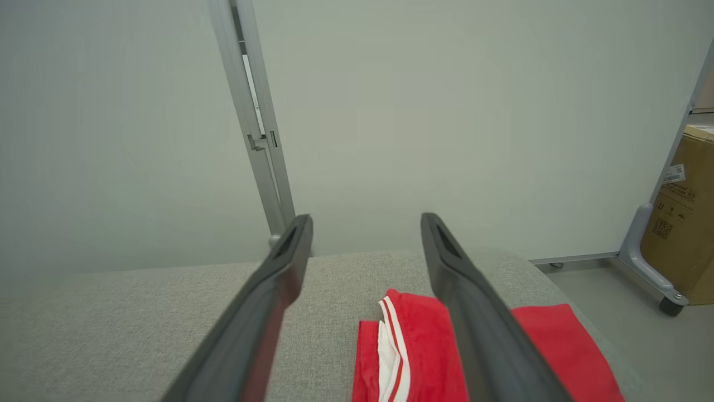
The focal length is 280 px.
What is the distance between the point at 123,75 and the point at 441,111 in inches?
22.95

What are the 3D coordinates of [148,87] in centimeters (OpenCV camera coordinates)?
(-37.3, -20.0, 47.9)

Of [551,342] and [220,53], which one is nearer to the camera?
[551,342]

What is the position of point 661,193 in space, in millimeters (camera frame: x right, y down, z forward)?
(822, -16, 703)

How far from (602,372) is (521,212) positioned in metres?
0.509

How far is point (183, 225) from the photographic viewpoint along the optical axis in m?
0.623

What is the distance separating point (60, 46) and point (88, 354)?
0.511m

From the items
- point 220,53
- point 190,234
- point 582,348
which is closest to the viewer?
point 582,348

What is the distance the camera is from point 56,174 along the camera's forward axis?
1.765 feet

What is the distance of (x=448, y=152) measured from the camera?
578 millimetres

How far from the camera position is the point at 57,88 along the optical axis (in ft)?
1.517

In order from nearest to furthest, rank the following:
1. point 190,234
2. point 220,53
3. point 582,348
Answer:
1. point 582,348
2. point 220,53
3. point 190,234

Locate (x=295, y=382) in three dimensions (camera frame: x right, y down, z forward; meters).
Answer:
(-0.053, 0.156, 0.231)

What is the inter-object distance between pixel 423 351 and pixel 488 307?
0.201 metres

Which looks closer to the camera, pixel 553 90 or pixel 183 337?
pixel 183 337

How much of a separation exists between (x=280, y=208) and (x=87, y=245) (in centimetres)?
48.3

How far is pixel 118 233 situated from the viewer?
0.620 meters

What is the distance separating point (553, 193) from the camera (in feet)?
2.114

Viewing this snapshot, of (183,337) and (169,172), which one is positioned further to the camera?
(169,172)

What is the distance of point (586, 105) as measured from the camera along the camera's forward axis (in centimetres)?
54.5

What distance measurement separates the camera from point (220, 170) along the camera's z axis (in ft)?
1.853

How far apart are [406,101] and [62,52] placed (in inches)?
24.03

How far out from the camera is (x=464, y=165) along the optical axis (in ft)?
1.951
